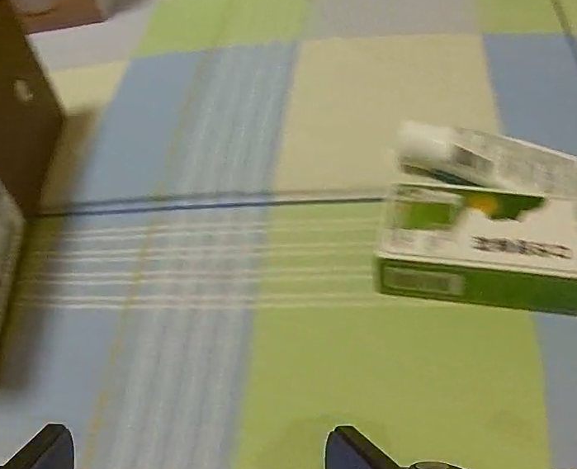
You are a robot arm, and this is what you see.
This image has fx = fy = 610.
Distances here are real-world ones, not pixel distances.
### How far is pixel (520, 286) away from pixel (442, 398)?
0.06 m.

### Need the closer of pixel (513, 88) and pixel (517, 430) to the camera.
Pixel (517, 430).

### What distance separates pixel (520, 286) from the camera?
0.28 m.

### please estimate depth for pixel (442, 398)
0.27 m.

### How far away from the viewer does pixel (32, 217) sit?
0.38 m.

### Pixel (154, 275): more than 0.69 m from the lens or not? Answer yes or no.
No.

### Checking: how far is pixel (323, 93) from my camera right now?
0.42 m.

